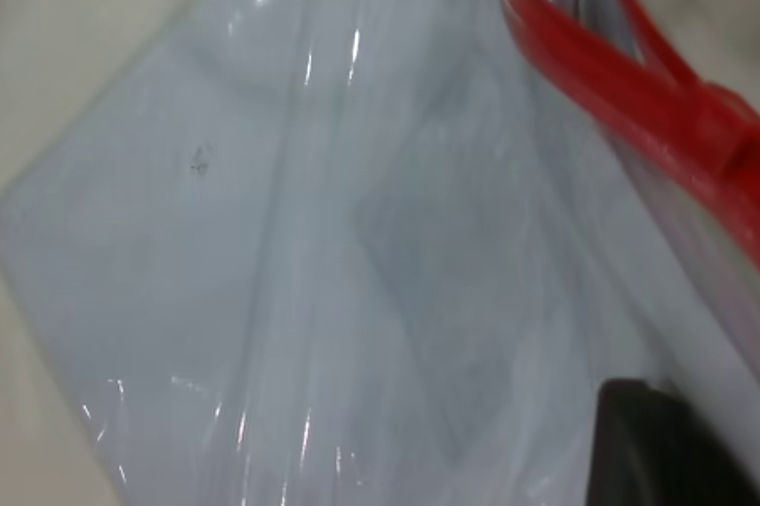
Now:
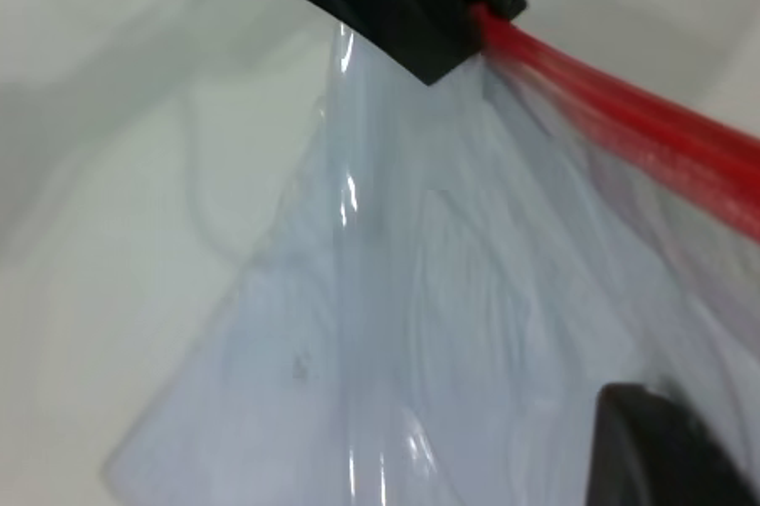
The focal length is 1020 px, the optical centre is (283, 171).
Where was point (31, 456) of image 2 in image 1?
[52, 282]
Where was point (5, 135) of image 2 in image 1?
out of view
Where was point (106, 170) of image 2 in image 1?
out of view
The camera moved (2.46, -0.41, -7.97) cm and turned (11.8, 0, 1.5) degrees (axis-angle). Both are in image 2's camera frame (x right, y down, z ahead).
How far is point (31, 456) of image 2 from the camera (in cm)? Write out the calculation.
Same point in image 1: (52, 282)
Lens distortion: small
Without the rotation = (52, 282) rotated by (-11.8, 0, -1.5) degrees = (47, 509)
Parallax in y = 509 - 456 = 53 px
Pixels from centre = 509 - 171 = 338 px
Depth = (focal length * move down - pixels from centre * move ahead) / parallax = (1020 * (-0.41) - 338 * (-7.97)) / 53 = (-418.2 - (-2693.86)) / 53 = 2275.66 / 53 = 42.9 cm
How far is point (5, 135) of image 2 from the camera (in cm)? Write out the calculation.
Same point in image 1: out of view, so can't triangulate
Depth: about 52.4 cm
